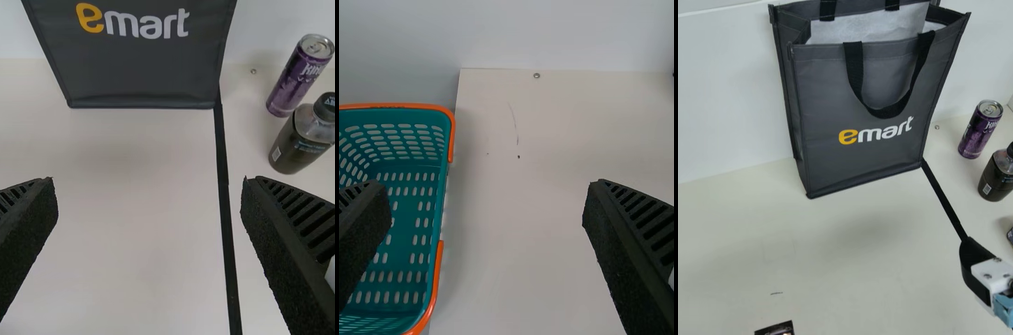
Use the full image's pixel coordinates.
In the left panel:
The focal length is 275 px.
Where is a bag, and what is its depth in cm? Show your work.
Location: (147, 77)
Edge pixels: (45, 54), (223, 54)
Apparent size = 223 - 45 = 178 px
Real size ≈ 28.0 cm
Distance from the camera = focal length × real size / apparent size = 275 × 28.0 / 178 = 43.3 cm
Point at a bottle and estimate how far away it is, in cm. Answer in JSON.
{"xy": [305, 137], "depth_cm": 39.0}
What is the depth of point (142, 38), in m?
0.389
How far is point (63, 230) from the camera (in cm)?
43.9
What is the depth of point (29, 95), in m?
0.556
